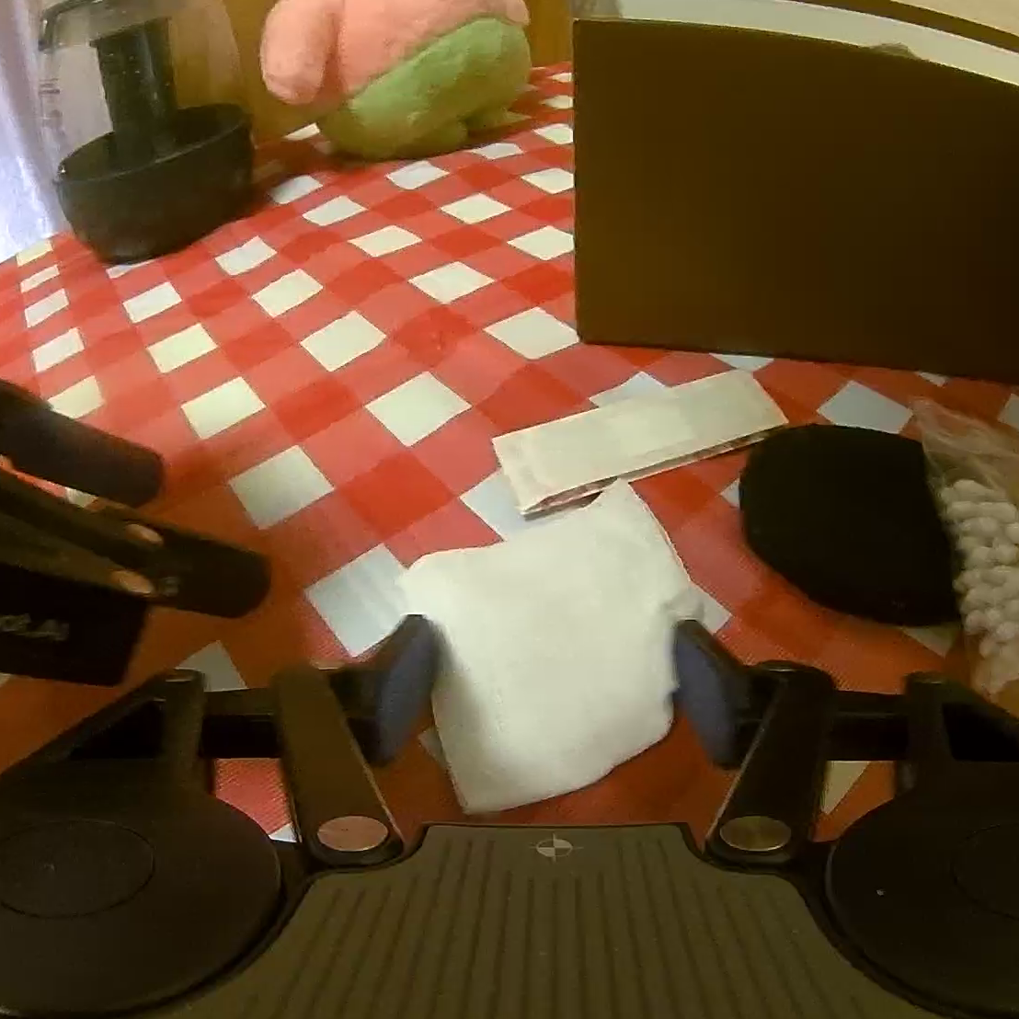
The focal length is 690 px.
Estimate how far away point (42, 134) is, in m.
0.836
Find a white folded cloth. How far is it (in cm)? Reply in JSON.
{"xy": [555, 645], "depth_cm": 15.4}
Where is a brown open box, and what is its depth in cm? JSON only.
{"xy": [875, 201], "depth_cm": 18.8}
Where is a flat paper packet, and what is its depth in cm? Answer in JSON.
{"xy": [636, 440], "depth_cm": 20.4}
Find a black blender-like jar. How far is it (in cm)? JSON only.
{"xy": [151, 120], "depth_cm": 29.3}
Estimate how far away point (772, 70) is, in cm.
16.4
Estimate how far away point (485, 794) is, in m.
0.136
